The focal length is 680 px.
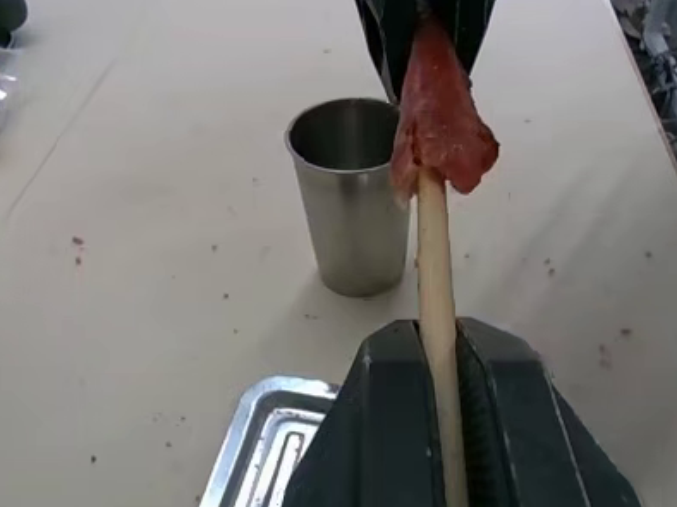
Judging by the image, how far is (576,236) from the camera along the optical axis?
34.4 centimetres

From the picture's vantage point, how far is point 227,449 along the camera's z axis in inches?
10.63

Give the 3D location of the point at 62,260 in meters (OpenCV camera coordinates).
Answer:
(-0.148, 0.004, 0.376)

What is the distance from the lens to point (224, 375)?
0.992ft

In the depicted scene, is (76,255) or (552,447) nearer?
(552,447)

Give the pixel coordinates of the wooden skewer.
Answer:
[437, 382]

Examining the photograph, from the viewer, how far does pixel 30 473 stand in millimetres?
277

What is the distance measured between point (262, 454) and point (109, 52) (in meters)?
0.40

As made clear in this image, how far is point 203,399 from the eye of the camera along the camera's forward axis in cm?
29.4

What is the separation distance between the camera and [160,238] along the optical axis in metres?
0.38

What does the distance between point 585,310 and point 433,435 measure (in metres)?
0.26

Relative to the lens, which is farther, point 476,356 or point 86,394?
point 86,394

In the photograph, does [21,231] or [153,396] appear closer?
[153,396]

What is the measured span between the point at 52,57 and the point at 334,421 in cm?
56.2

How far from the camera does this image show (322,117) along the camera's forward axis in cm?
31.7

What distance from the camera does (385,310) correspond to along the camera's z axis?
32.2 centimetres

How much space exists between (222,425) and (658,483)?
173 millimetres

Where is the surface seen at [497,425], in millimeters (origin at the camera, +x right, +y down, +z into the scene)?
(16, 18, 67)
